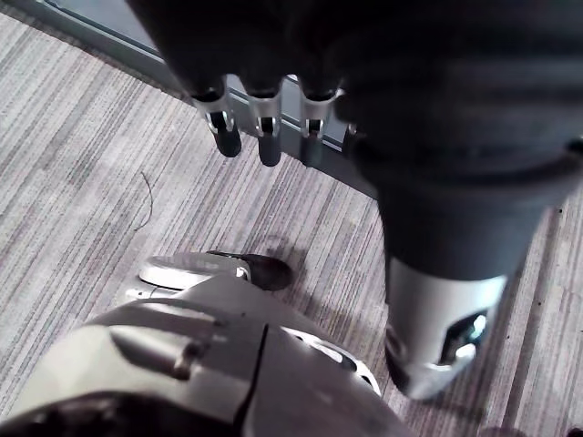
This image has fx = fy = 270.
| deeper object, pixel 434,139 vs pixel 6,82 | Pixel 6,82. |
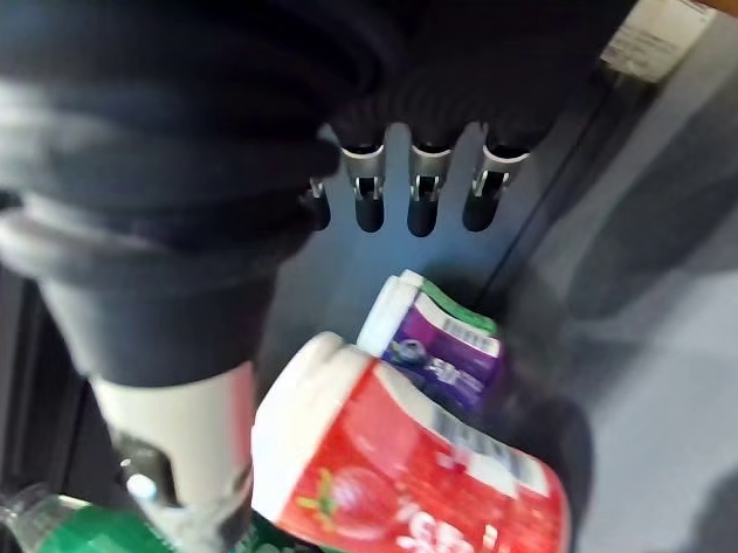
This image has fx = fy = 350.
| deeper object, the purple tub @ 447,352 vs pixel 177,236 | The purple tub @ 447,352. |
